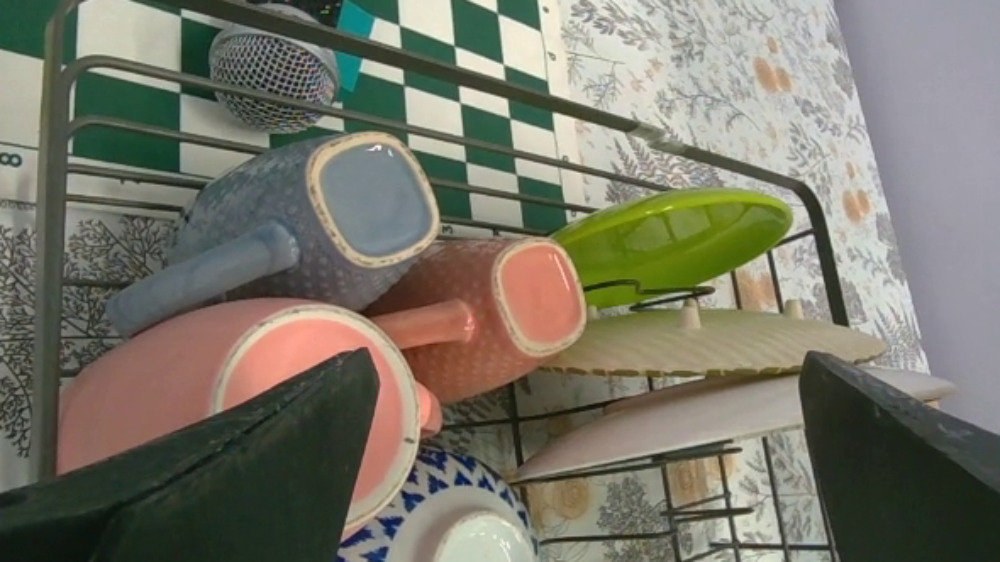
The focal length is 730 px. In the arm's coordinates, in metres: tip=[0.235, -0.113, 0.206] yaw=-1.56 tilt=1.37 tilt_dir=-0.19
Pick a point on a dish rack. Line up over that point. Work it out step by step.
Dish rack: at (50, 198)
Spot straight below the gripper: (393, 417)
Offset right in the image ≈ -0.083 m
Offset up in the image ≈ 0.055 m
Image right, in the arm's axes = (cos(yaw), sin(yaw)) = (cos(-1.56), sin(-1.56)) = (0.011, -1.000)
Image up, in the arm's axes = (-sin(yaw), cos(yaw)) = (1.000, 0.011)
Move = offset right · image right + offset up · image up = -0.083 · (0.011, -1.000) + 0.055 · (1.000, 0.011) = (0.054, 0.084) m
Target = tip + move = (0.235, -0.113) + (0.054, 0.084) = (0.289, -0.029) m
Distance to move = √(0.054² + 0.084²) = 0.100 m
Already lined up (within 0.02 m)? 0.100 ≥ 0.02, so no
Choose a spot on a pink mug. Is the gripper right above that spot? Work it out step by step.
Pink mug: at (192, 383)
Spot straight below the gripper: (393, 417)
Offset right in the image ≈ -0.050 m
Offset up in the image ≈ 0.001 m
Image right, in the arm's axes = (cos(yaw), sin(yaw)) = (cos(-1.56), sin(-1.56)) = (0.011, -1.000)
Image up, in the arm's axes = (-sin(yaw), cos(yaw)) = (1.000, 0.011)
Move = offset right · image right + offset up · image up = -0.050 · (0.011, -1.000) + 0.001 · (1.000, 0.011) = (0.000, 0.050) m
Target = tip + move = (0.235, -0.113) + (0.000, 0.050) = (0.235, -0.063) m
Distance to move = √(0.000² + 0.050²) = 0.050 m
Lined up (within 0.02 m)? 0.050 ≥ 0.02, so no
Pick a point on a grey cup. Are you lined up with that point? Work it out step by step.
Grey cup: at (321, 207)
Spot straight below the gripper: (393, 417)
Offset right in the image ≈ -0.024 m
Offset up in the image ≈ 0.059 m
Image right, in the arm's axes = (cos(yaw), sin(yaw)) = (cos(-1.56), sin(-1.56)) = (0.011, -1.000)
Image up, in the arm's axes = (-sin(yaw), cos(yaw)) = (1.000, 0.011)
Move = offset right · image right + offset up · image up = -0.024 · (0.011, -1.000) + 0.059 · (1.000, 0.011) = (0.059, 0.025) m
Target = tip + move = (0.235, -0.113) + (0.059, 0.025) = (0.294, -0.088) m
Distance to move = √(0.059² + 0.025²) = 0.064 m
Lined up (within 0.02 m)? 0.064 ≥ 0.02, so no
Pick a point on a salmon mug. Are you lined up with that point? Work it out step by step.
Salmon mug: at (499, 310)
Spot straight below the gripper: (393, 417)
Offset right in the image ≈ 0.043 m
Offset up in the image ≈ 0.046 m
Image right, in the arm's axes = (cos(yaw), sin(yaw)) = (cos(-1.56), sin(-1.56)) = (0.011, -1.000)
Image up, in the arm's axes = (-sin(yaw), cos(yaw)) = (1.000, 0.011)
Move = offset right · image right + offset up · image up = 0.043 · (0.011, -1.000) + 0.046 · (1.000, 0.011) = (0.046, -0.042) m
Target = tip + move = (0.235, -0.113) + (0.046, -0.042) = (0.281, -0.155) m
Distance to move = √(0.046² + (-0.042)²) = 0.062 m
Lined up (within 0.02 m)? 0.062 ≥ 0.02, so no
